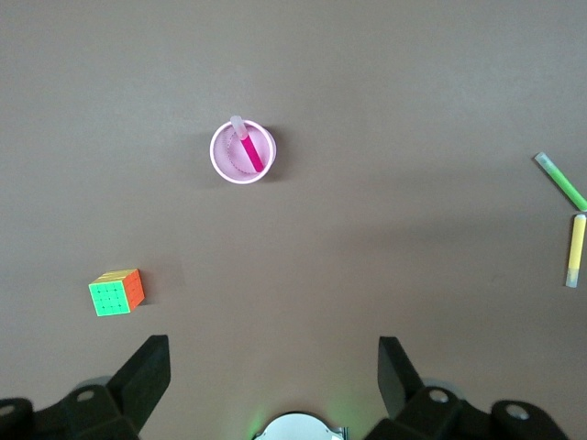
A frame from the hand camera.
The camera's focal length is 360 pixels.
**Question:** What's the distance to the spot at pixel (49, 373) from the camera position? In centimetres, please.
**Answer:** It's roughly 70.0 centimetres from the lens.

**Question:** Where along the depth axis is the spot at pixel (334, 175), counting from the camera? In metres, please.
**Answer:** The depth is 0.600 metres.

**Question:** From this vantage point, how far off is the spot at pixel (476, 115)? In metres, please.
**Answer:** The depth is 0.573 metres.

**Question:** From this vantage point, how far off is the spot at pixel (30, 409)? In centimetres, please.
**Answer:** Maybe 10.2 centimetres.

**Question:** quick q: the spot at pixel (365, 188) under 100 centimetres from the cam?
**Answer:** yes

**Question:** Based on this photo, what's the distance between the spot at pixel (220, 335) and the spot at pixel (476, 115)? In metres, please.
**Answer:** It's about 0.590 metres.

